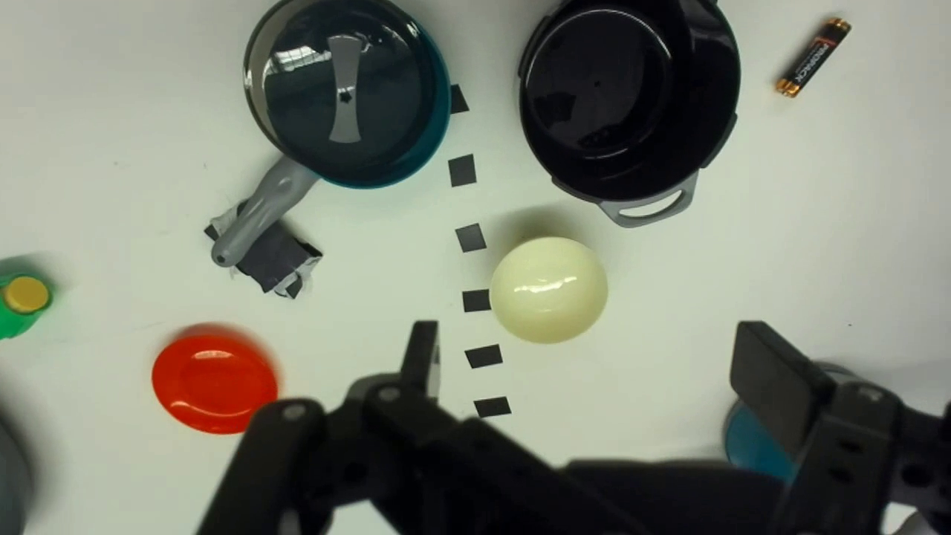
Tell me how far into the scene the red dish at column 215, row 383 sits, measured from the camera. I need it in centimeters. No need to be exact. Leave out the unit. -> 44
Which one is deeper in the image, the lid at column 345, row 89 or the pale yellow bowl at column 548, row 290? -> pale yellow bowl
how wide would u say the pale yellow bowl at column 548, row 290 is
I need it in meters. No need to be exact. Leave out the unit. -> 0.08
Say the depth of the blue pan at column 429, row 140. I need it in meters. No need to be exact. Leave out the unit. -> 0.35
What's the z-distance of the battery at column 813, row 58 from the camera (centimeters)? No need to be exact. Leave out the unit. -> 33
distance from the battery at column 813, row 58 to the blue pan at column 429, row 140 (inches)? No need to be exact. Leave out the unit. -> 10
